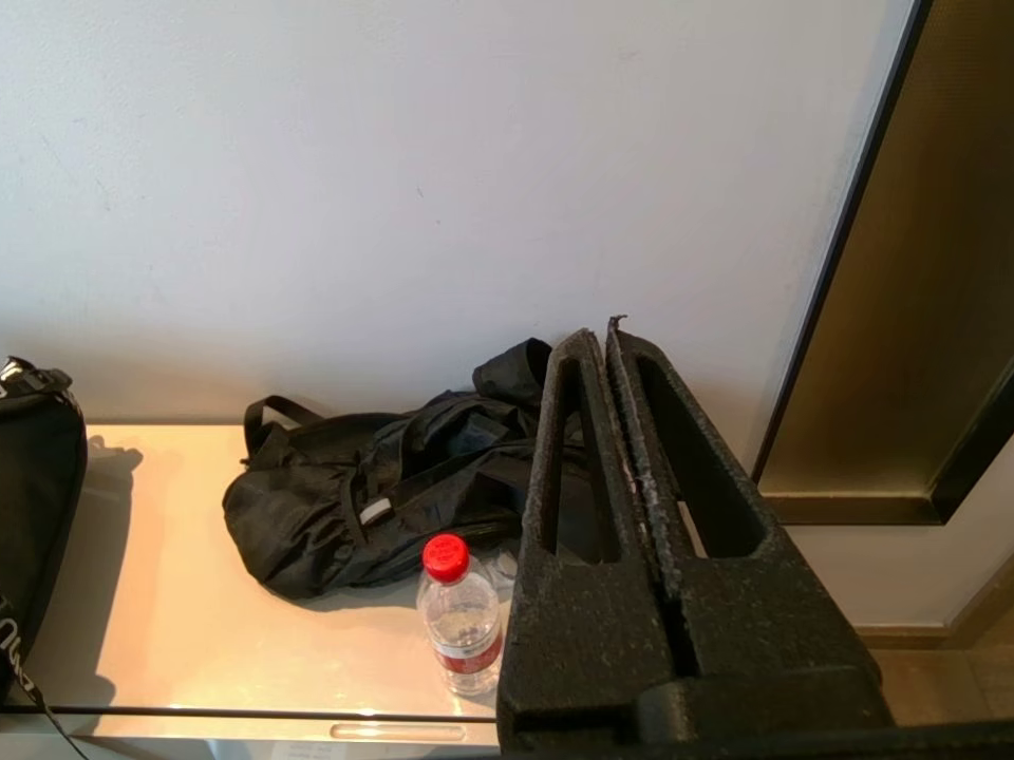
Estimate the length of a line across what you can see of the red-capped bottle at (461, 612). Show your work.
True size ≈ 5.8 cm
Edges: (425, 626), (497, 600)
Size in the image = √((497 − 425)² + (626 − 600)²) = 77 px
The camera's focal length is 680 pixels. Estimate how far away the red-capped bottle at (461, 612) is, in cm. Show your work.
Depth = focal length × true size / size in the image = 680 × 5.8 / 77 = 51.2 cm
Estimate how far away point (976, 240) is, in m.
0.65
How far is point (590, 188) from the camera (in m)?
0.60
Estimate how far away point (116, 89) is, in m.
0.56
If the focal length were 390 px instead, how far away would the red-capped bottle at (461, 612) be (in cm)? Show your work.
Depth = focal length × true size / size in the image = 390 × 5.8 / 77 = 29.4 cm
